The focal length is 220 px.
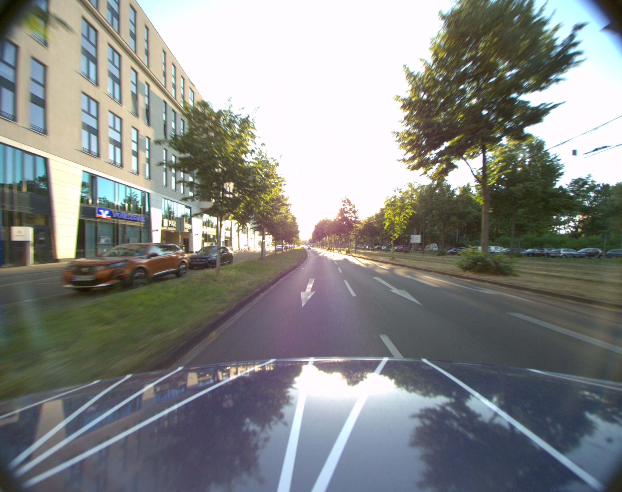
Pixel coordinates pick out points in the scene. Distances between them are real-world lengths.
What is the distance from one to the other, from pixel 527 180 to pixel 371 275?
18.0 meters

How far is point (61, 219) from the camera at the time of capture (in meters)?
15.0

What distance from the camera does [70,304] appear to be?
5.93 metres

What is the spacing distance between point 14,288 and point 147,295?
245 inches

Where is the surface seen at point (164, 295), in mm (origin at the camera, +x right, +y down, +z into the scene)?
(-4140, 1320, 6101)

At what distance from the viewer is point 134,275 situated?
6.73 metres

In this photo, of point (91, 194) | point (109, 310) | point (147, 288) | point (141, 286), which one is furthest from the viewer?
point (91, 194)

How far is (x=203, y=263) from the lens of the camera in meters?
12.9

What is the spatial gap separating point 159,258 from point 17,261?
39.8 feet

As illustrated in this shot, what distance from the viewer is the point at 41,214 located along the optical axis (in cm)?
1399

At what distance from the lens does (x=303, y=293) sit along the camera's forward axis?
7.68 metres

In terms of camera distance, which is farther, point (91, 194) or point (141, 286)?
point (91, 194)

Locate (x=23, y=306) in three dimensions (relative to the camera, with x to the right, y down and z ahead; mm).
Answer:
(-7531, 1524, 5700)

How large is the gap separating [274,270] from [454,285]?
903 centimetres

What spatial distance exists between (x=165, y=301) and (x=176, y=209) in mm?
27832

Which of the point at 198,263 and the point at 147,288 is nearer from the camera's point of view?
the point at 147,288

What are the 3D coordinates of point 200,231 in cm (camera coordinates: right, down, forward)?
(-1801, -270, 3505)

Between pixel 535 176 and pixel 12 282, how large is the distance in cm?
3149

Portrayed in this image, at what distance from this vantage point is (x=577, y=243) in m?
41.7

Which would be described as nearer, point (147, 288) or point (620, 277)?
point (147, 288)

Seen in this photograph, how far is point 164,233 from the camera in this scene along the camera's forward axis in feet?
94.9

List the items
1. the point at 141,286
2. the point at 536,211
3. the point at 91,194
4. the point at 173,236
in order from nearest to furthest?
the point at 141,286 → the point at 91,194 → the point at 536,211 → the point at 173,236

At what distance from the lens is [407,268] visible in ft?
47.0
